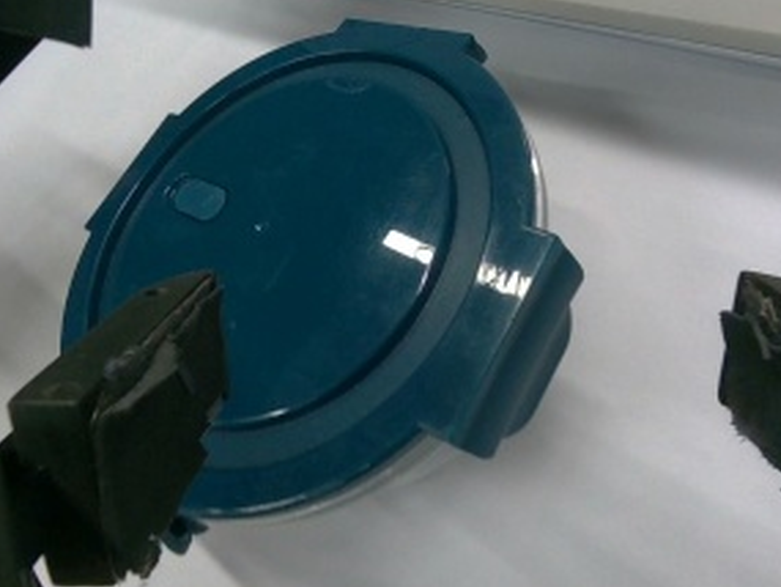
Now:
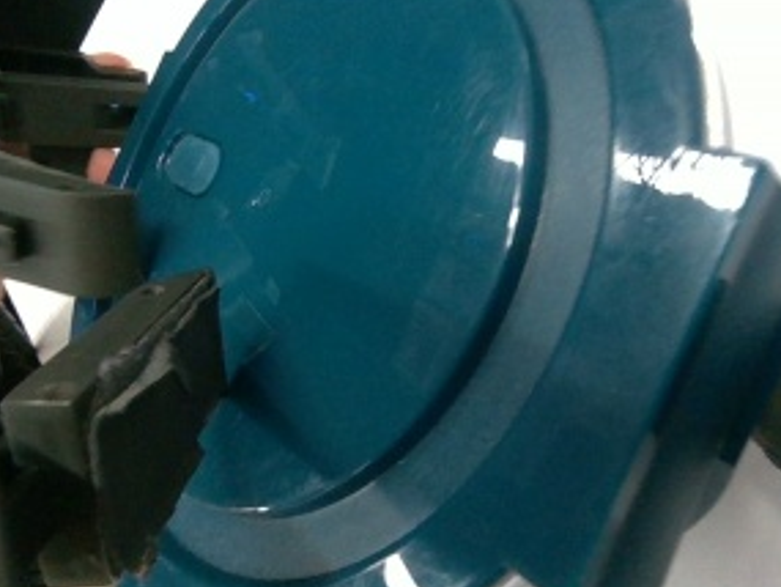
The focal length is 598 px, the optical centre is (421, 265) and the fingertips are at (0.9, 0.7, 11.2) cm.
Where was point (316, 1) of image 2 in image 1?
[304, 105]
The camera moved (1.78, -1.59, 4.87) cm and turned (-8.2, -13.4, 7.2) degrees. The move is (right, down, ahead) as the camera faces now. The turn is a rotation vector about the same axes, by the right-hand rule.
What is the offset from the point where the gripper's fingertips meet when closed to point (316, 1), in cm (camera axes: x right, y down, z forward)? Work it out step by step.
Same point in image 1: (304, 105)
Lens distortion: small
Corrected for the turn = (304, 105) rotated by (8.2, 13.4, -7.2) degrees = (418, 21)
Parallax in x = 418 - 316 = 102 px
Pixels from centre = 418 - 421 = -3 px
Depth = (focal length * move right - pixels from centre * move ahead) / parallax = (598 * 1.78 - (-3) * 4.87) / 102 = (1064.44 - (-14.61)) / 102 = 1079.05 / 102 = 10.6 cm
Right of the camera = (x - centre x) * depth / focal length = (316 - 421) * 10.6 / 598 = -1.9 cm
Down from the camera = (y - centre y) * depth / focal length = (1 - 265) * 10.6 / 598 = -4.7 cm
From the fingertips = (right, down, depth) - fingertips = (-1.9, -4.7, 10.6) - (0.9, 0.7, 11.2) = (-2.8, -5.4, -0.6) cm
Between the fingers? no
